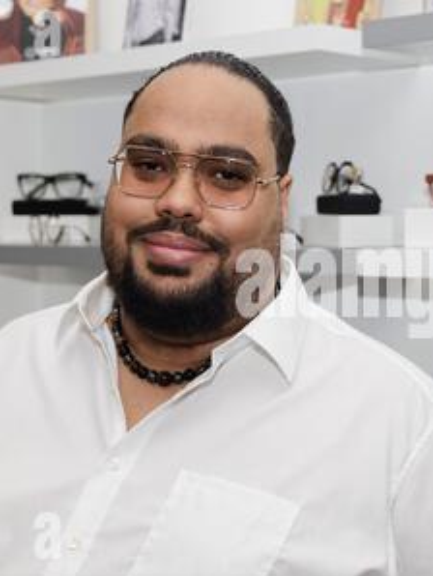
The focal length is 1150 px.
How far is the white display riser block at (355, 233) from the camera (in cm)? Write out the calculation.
Endpoints: (299, 231), (400, 231)
Physical span ≈ 15.2 cm
Span in pixels = 400 − 299 = 101 px
Depth = focal length × physical span / span in pixels = 1150 × 15.2 / 101 = 173.1 cm
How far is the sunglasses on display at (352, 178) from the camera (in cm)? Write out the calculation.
Endpoints: (321, 191), (377, 191)
Physical span ≈ 9.0 cm
Span in pixels = 377 − 321 = 56 px
Depth = focal length × physical span / span in pixels = 1150 × 9.0 / 56 = 184.8 cm
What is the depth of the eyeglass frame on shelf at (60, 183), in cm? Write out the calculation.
Endpoints: (17, 186), (95, 184)
Physical span ≈ 15.3 cm
Span in pixels = √((95 − 17)² + (186 − 184)²) = 78 px
Depth = focal length × physical span / span in pixels = 1150 × 15.3 / 78 = 225.6 cm
